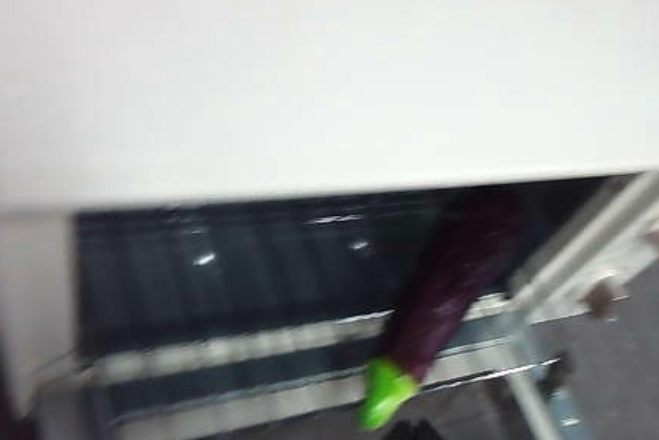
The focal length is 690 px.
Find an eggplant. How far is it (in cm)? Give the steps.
Location: (472, 242)
Edge pixels: (404, 288), (458, 323)
Size in pixels = sqrt((458 - 404)**2 + (323 - 288)**2) = 64 px
Physical size ~ 3.3 cm
Distance = focal length * physical size / size in pixels = 690 * 3.3 / 64 = 35.6 cm
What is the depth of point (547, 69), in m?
0.32
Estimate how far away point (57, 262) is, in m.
0.22
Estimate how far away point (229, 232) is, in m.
0.41
